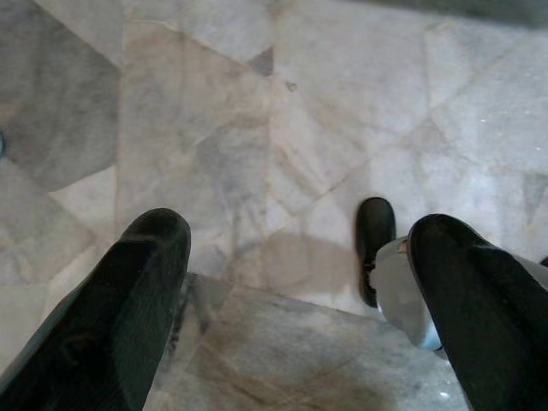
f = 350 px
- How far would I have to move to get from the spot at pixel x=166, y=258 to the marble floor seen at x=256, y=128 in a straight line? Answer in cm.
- 61.0 cm
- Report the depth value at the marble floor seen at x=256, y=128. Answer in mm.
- 671 mm
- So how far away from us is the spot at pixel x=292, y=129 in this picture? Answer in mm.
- 660 mm
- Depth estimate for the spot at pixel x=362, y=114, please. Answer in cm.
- 63.9 cm
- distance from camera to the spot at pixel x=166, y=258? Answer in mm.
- 82 mm
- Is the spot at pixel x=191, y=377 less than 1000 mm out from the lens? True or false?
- true
